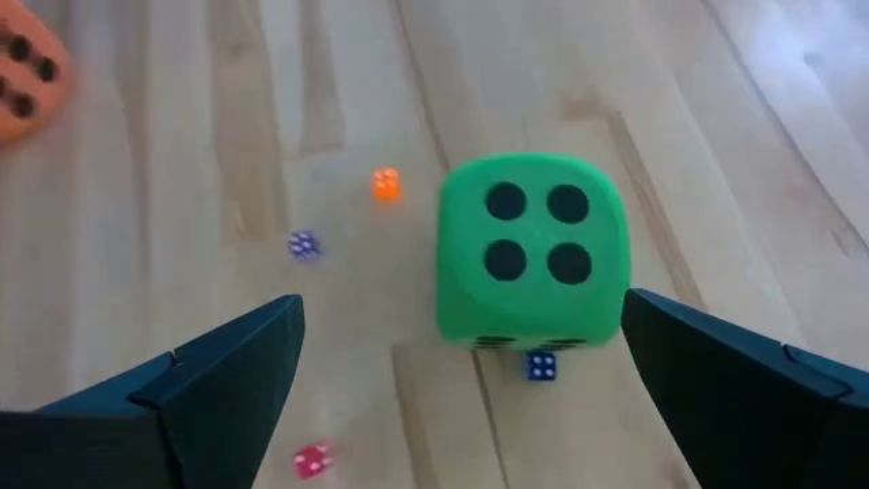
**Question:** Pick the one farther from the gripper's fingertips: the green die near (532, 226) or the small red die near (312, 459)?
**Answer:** The small red die.

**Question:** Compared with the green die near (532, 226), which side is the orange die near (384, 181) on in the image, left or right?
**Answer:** Left.

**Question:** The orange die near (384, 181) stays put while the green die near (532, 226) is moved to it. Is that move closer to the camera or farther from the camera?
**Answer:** Farther.

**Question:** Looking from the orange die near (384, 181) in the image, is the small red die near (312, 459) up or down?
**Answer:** Down.

